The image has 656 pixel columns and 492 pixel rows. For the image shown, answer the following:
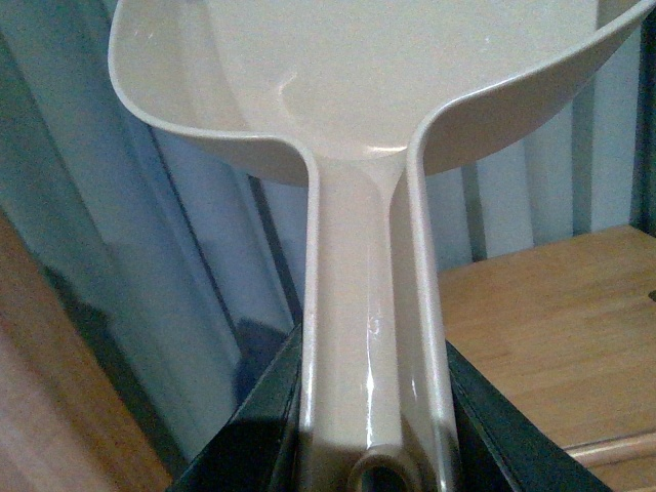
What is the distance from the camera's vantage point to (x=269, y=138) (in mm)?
102

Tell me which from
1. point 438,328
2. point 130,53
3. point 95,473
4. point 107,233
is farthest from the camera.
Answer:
point 107,233

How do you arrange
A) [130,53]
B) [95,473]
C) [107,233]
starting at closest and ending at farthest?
[130,53] < [95,473] < [107,233]

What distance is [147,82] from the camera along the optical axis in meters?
0.174

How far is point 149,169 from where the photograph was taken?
70.0 cm

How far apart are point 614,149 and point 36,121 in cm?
93.8

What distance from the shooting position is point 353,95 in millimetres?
184

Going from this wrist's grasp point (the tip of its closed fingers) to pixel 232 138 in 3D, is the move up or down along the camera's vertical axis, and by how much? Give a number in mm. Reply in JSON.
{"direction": "up", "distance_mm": 51}

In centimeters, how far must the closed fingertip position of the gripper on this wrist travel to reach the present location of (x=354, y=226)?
2.8

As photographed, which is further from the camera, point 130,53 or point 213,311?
point 213,311

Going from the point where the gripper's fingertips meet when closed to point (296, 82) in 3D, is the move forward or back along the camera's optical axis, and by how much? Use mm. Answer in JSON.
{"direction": "forward", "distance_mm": 93}

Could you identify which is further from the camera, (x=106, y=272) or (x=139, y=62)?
(x=106, y=272)

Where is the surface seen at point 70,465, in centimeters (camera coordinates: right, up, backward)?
(-21.0, -17.5, -33.1)

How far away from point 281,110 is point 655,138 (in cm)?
75.9

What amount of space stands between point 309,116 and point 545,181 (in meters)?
0.660

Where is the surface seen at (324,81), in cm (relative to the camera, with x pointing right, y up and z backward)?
(-0.2, 7.9, -19.0)

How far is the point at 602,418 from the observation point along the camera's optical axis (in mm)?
415

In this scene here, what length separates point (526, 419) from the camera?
6.9 centimetres

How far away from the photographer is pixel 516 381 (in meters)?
0.487

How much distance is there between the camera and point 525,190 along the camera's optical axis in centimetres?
71.1

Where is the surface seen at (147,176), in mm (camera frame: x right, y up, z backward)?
(-312, 129, -703)

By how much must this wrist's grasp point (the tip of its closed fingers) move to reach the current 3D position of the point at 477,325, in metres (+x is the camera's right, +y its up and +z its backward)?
(0.211, -0.087, -0.499)

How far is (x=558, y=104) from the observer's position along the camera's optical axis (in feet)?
0.357

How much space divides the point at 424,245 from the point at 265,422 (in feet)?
0.147

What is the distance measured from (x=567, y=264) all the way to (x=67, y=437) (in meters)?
0.705

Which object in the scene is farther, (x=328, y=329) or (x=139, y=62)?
(x=139, y=62)

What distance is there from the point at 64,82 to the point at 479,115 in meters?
0.697
